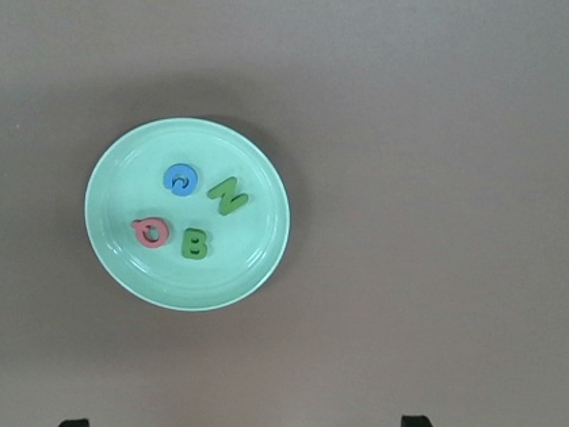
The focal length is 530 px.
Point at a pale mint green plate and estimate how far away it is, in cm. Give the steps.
Position in the image: (228, 263)
Endpoints: (86, 214), (289, 214)
Apparent size = 289 − 86 = 203 px
Actual size ≈ 19.7 cm
Distance from the camera = focal length × actual size ÷ apparent size = 530 × 19.7 ÷ 203 = 51.4 cm
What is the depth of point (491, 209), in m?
0.534
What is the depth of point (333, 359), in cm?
59.8
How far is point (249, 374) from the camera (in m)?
0.604
